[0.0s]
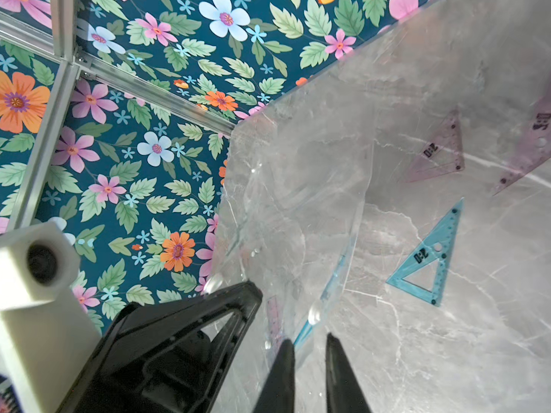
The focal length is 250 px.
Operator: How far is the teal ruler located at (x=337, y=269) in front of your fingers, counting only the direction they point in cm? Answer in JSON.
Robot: {"estimate_cm": 25}
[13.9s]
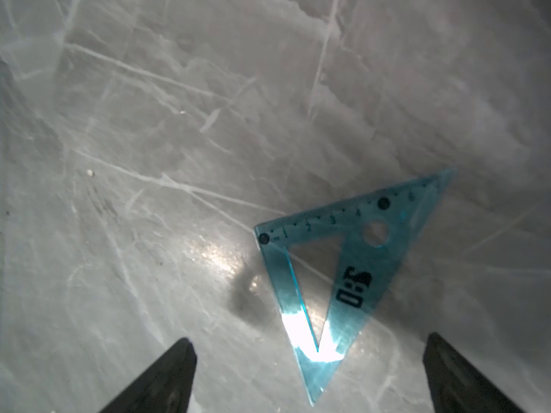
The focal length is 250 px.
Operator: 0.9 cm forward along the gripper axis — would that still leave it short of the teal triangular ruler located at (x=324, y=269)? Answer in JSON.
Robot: {"estimate": true}
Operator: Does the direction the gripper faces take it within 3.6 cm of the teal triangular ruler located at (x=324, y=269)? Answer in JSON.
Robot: {"estimate": true}
